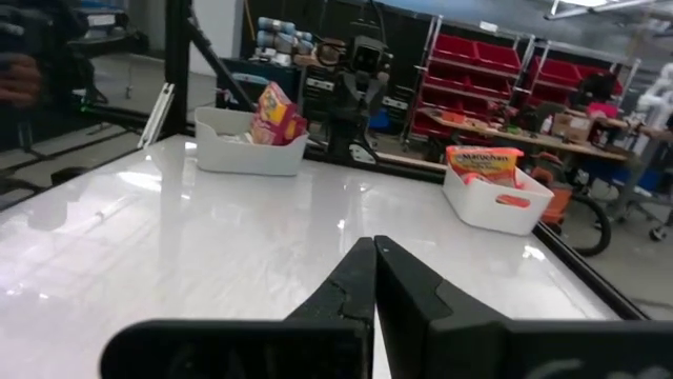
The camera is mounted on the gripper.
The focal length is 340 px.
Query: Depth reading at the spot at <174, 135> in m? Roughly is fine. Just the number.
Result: 0.7
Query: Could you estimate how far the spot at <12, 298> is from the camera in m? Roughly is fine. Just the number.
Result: 0.3
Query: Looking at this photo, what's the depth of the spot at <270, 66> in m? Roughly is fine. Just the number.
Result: 2.7
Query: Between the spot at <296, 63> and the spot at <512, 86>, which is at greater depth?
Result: spot at <512, 86>
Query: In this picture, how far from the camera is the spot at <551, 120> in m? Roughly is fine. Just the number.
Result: 3.3
